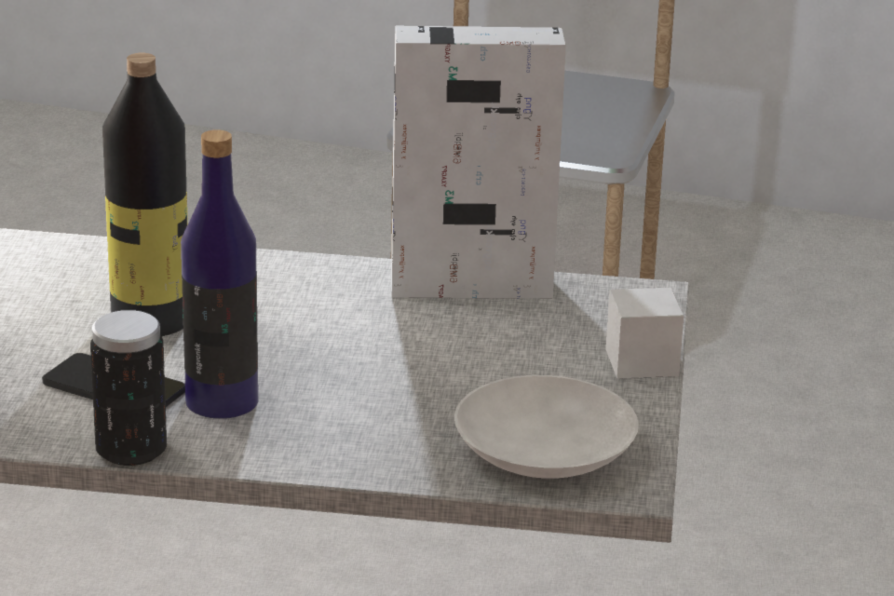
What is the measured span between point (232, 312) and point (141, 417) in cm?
14.7

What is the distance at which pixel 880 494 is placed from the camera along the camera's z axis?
3894 millimetres

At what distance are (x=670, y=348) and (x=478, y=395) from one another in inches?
9.21

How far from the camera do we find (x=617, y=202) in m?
3.946

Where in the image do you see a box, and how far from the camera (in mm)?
[476,161], 2592 mm

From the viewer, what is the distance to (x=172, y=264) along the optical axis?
99.95 inches

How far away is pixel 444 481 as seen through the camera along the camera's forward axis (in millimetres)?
2316

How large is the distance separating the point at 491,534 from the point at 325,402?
134.8cm

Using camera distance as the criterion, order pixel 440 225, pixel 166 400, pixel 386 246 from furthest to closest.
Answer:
pixel 386 246 > pixel 440 225 > pixel 166 400

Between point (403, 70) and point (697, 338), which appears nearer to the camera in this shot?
point (403, 70)

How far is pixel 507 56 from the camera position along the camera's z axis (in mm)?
2536

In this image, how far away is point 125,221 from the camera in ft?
8.223

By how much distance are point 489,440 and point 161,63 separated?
2.942 meters

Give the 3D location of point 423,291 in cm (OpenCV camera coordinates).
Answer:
(-2.7, -0.8, 266.4)

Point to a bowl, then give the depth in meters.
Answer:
(546,425), 2.411 meters

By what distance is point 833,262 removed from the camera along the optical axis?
467.1 centimetres

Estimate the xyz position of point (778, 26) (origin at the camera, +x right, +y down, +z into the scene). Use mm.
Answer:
(670, -550, 4733)

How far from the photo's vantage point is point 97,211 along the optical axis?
4.792 meters
